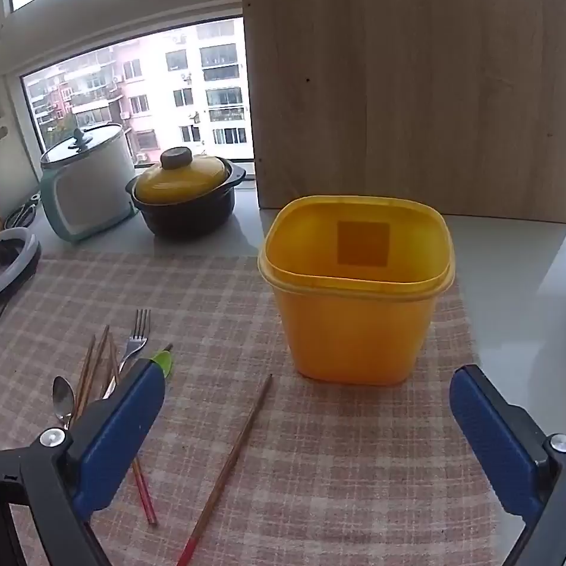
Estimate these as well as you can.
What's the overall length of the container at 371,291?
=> Based on the photo, the length of the container at 371,291 is estimated at 17 centimetres.
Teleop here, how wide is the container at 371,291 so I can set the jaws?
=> In reality, the container at 371,291 is 12 centimetres wide.
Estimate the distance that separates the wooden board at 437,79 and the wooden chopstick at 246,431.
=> Measured in 3D, the distance from the wooden board at 437,79 to the wooden chopstick at 246,431 is 50 centimetres.
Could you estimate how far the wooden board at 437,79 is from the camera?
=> The distance between the lens and the wooden board at 437,79 is 45 centimetres.
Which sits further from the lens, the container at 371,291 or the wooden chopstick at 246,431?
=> Measured from the camera, the farther of the wooden chopstick at 246,431 and the container at 371,291 is the wooden chopstick.
